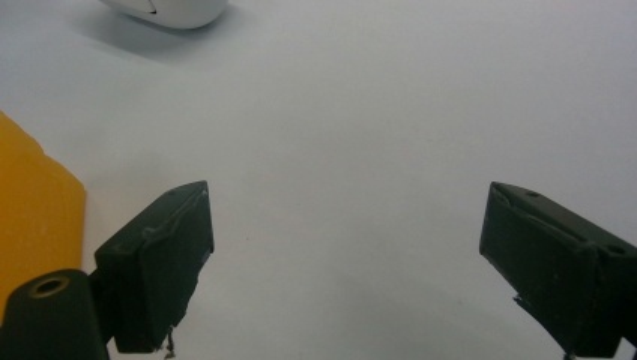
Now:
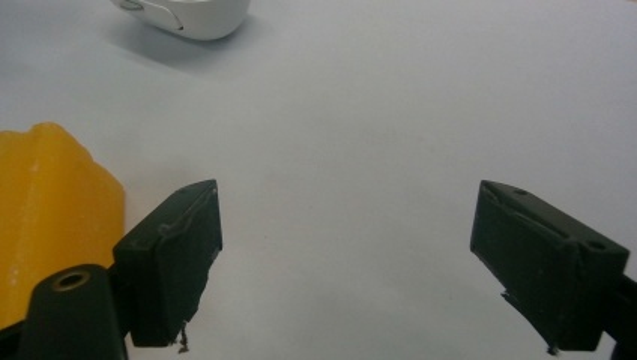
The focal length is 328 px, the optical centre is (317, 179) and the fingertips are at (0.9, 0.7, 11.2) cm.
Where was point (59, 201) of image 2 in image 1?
out of view
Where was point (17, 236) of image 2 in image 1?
out of view
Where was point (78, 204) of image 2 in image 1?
[19, 201]
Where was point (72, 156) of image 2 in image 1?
[15, 147]
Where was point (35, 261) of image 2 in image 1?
out of view
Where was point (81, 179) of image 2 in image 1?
[25, 172]
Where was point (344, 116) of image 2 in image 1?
[336, 109]
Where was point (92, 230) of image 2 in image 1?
[37, 232]
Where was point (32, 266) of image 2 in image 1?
out of view
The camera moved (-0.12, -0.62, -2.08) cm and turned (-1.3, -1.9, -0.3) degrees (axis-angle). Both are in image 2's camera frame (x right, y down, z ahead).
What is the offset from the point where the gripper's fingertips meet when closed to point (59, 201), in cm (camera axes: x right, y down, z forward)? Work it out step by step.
In image 1: out of view, so can't triangulate
Depth by eye ≈ 14.2 cm
Right of the camera = (x - centre x) * depth / focal length = (59 - 317) * 14.2 / 328 = -11.2 cm
Down from the camera = (y - centre y) * depth / focal length = (201 - 179) * 14.2 / 328 = 1.0 cm
From the fingertips = (right, down, depth) - fingertips = (-11.2, 1.0, 14.2) - (0.9, 0.7, 11.2) = (-12.1, 0.3, 3.0) cm
Between the fingers? no
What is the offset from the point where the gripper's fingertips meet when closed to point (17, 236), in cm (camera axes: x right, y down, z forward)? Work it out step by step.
In image 1: out of view, so can't triangulate
Depth by eye ≈ 12.3 cm
Right of the camera ≈ -11.4 cm
Down from the camera ≈ 2.2 cm
From the fingertips = (right, down, depth) - fingertips = (-11.4, 2.2, 12.3) - (0.9, 0.7, 11.2) = (-12.3, 1.5, 1.1) cm
Between the fingers? no
